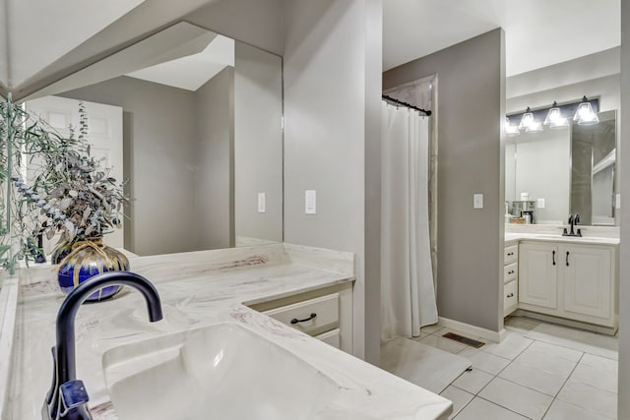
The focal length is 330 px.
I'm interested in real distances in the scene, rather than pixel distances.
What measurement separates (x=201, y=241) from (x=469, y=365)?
1947 mm

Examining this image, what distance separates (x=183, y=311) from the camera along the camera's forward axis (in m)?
1.01

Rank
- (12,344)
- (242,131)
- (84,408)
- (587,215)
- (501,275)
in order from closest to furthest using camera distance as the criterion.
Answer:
1. (84,408)
2. (12,344)
3. (242,131)
4. (501,275)
5. (587,215)

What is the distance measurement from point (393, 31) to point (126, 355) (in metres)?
2.84

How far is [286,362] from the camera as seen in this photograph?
691 mm

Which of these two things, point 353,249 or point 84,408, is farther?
point 353,249

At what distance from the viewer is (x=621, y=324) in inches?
53.7

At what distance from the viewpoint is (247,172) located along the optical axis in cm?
182

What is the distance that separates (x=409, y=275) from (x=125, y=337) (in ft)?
7.02

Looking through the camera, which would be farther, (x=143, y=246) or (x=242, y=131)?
(x=242, y=131)

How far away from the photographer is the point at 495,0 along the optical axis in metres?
2.27

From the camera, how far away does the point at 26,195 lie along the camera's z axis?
0.97m

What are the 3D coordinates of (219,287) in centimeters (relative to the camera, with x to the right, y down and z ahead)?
(-39, 32, 133)

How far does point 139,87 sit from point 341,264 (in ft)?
4.00

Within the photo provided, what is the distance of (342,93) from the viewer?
157cm

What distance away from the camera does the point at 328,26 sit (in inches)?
63.8

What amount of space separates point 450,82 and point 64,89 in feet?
9.37

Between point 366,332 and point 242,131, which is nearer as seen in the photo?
point 366,332

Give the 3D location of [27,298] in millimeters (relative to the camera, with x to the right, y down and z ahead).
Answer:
(-980, 302, 1107)

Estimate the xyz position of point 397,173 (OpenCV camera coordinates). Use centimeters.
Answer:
(63, -28, 251)

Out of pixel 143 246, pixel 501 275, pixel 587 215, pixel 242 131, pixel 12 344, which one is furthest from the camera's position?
pixel 587 215

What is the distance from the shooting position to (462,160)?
2869mm

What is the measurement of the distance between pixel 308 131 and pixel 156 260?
0.98m
